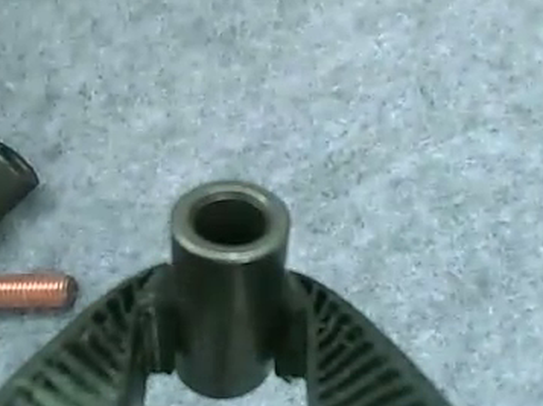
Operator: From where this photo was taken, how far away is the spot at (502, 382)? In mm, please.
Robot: 179
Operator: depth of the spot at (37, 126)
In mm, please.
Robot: 212
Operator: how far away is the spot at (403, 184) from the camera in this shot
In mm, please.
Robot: 191
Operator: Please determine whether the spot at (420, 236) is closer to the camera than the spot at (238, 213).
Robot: No
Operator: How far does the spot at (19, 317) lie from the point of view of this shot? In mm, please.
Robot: 204
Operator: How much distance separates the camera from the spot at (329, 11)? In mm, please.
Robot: 202
